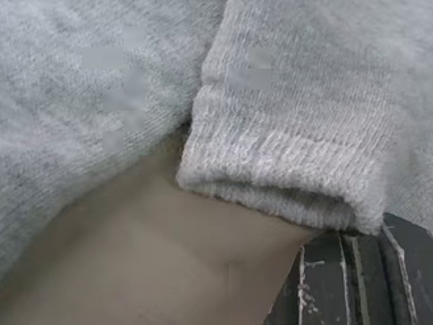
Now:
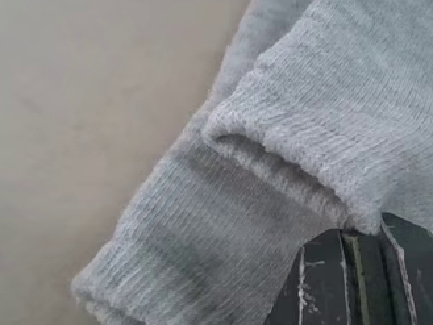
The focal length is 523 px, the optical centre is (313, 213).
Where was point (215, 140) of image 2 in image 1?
moved
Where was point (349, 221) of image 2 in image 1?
moved
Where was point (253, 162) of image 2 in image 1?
moved
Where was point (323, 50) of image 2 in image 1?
moved
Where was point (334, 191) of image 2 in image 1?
moved
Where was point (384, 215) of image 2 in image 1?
moved
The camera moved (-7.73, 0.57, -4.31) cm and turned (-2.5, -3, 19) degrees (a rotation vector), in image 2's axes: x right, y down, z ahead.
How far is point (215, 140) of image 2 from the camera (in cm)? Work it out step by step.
In image 1: it moved, so can't triangulate
Depth ≈ 10.5 cm
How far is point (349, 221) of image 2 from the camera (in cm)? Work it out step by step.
In image 1: it moved, so can't triangulate
Depth ≈ 9.3 cm
